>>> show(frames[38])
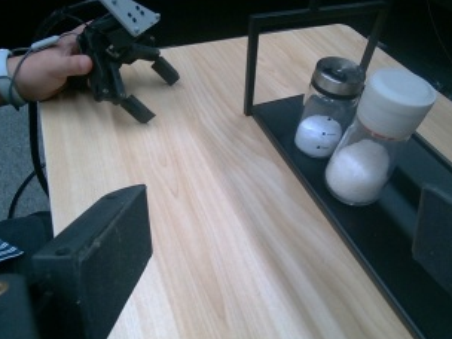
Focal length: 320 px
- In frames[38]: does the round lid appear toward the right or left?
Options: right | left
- right
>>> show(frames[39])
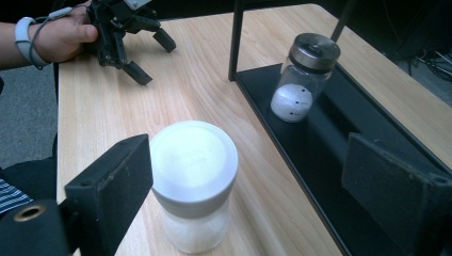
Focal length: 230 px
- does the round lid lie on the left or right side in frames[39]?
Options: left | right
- right
